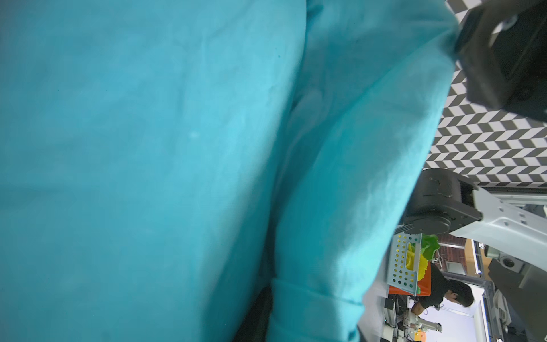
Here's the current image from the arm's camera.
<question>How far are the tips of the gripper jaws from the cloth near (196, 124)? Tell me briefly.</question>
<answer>Something like 8.1 centimeters.</answer>
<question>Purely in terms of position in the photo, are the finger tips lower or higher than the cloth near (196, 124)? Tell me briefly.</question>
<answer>The finger tips are lower in the photo.</answer>
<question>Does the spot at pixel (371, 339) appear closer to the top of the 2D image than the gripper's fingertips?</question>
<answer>No.</answer>
